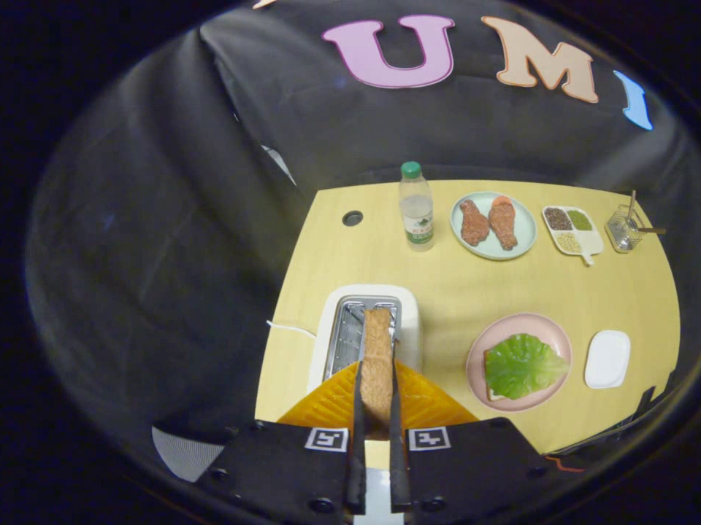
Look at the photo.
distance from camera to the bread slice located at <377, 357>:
11.3 centimetres
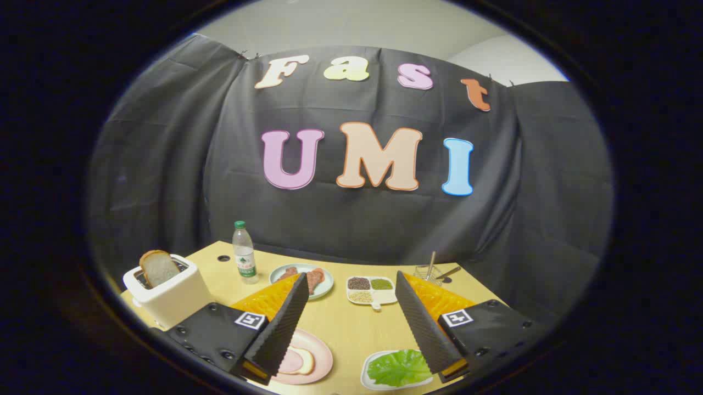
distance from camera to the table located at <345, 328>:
33.6 centimetres
